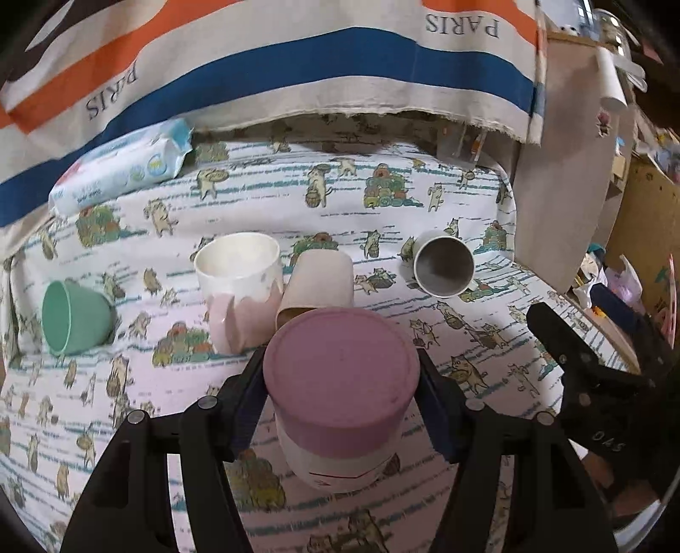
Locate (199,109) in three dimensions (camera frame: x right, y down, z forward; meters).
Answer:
(-0.183, -0.231, 0.253)

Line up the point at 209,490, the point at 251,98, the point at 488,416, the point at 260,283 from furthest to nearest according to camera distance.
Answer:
the point at 251,98 > the point at 260,283 > the point at 488,416 > the point at 209,490

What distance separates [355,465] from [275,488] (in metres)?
0.09

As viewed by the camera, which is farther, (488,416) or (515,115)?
(515,115)

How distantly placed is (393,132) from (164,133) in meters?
0.41

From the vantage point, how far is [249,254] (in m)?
0.25

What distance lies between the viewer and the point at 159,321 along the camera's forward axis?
0.26m

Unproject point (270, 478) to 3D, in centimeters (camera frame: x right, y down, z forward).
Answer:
(-5.0, 14.4, 14.9)

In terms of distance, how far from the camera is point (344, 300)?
0.22 meters

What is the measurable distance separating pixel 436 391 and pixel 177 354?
0.26 m

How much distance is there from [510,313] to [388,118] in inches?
16.23

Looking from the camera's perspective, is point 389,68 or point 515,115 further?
point 515,115

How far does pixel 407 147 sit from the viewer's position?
403 mm

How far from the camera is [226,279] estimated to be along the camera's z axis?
0.634ft

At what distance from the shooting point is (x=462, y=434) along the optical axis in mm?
64

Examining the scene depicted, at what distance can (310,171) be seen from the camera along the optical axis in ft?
0.95

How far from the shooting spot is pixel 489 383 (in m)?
0.22
